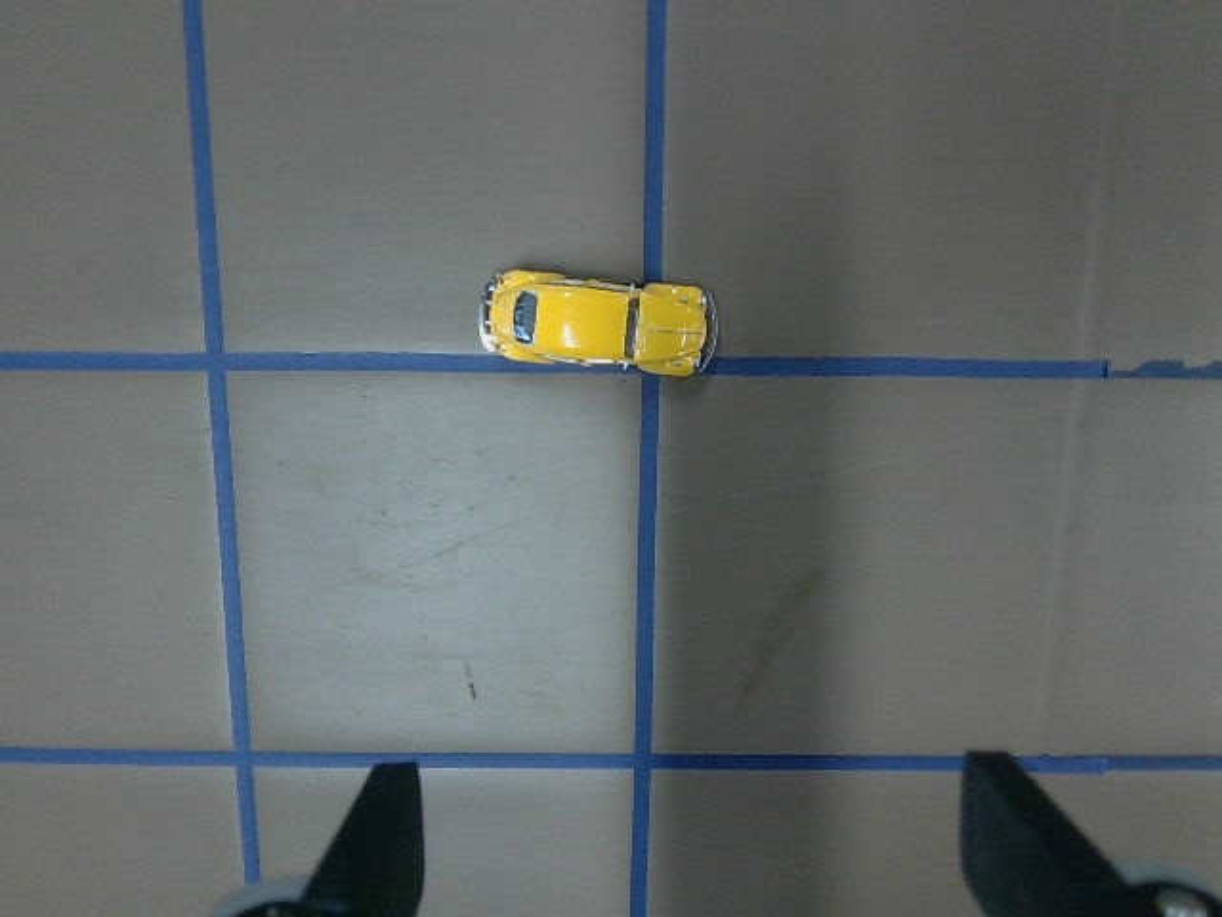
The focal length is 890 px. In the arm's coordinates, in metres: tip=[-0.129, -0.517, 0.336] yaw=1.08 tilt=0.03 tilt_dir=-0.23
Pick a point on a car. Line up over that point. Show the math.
Car: pixel (541, 316)
Where the gripper would land: (637, 478)
Offset right in the image ≈ -0.048 m
Offset up in the image ≈ 0.090 m
Image right, in the arm's axes = (cos(yaw), sin(yaw)) = (cos(1.08), sin(1.08)) = (0.471, 0.882)
Image up, in the arm's axes = (-sin(yaw), cos(yaw)) = (-0.882, 0.471)
Move = offset right · image right + offset up · image up = -0.048 · (0.471, 0.882) + 0.090 · (-0.882, 0.471) = (-0.102, 0.000) m
Target = tip + move = (-0.129, -0.517) + (-0.102, 0.000) = (-0.231, -0.517) m
Distance to move = √((-0.102)² + 0.000²) = 0.102 m
Lined up already (within 0.02 m)? 0.102 ≥ 0.02, so no
